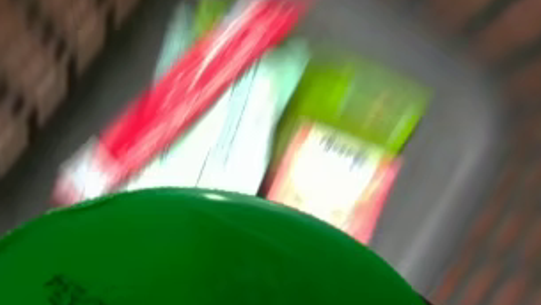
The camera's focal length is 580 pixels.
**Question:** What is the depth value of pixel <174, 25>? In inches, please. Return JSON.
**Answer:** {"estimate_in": 13}

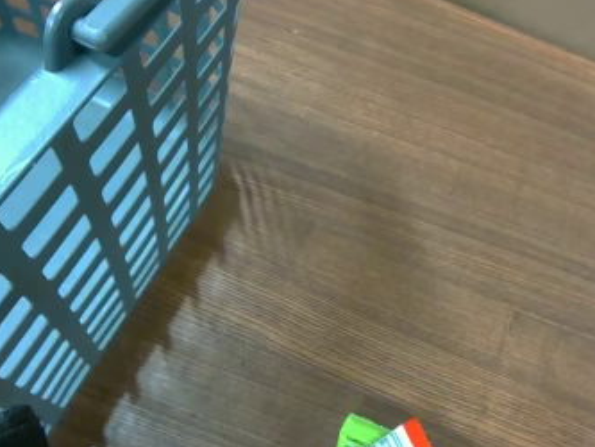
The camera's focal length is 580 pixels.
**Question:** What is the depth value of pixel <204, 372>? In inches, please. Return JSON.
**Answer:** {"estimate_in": 15}

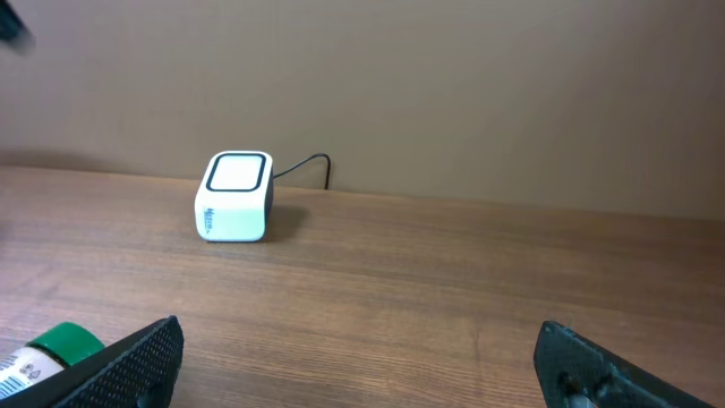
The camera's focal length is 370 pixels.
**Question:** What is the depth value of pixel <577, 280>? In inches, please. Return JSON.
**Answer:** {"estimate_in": 17}

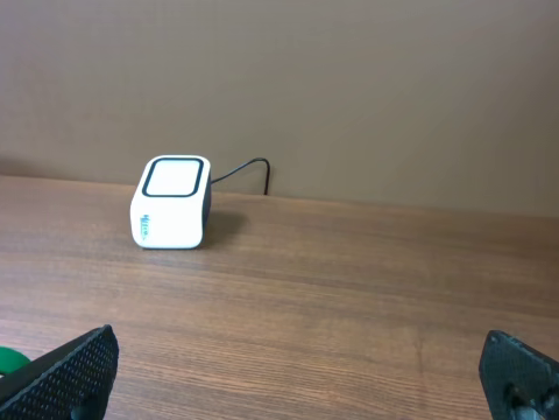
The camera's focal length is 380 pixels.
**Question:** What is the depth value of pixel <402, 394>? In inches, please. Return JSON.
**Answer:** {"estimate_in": 12}

